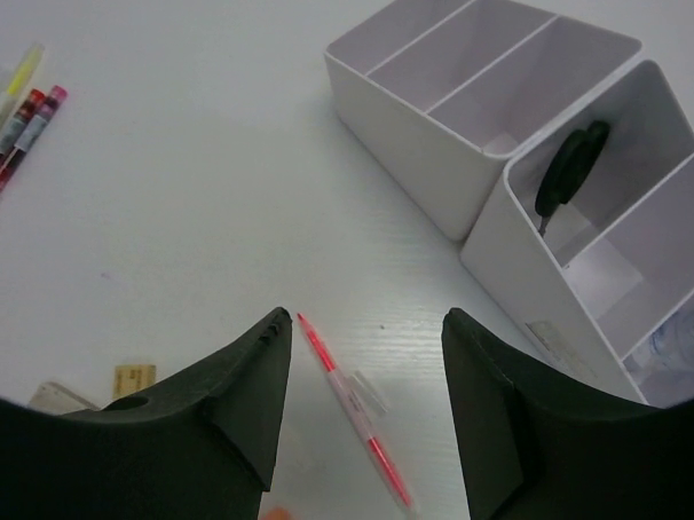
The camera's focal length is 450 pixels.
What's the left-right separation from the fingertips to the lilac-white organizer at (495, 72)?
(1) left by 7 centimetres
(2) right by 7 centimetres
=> 2
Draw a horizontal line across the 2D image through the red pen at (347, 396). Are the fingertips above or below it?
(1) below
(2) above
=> 2
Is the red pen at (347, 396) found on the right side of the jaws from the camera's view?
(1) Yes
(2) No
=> 2
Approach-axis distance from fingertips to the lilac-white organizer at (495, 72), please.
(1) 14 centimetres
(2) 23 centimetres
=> 1
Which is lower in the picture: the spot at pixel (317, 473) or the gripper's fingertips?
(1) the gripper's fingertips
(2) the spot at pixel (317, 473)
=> 2
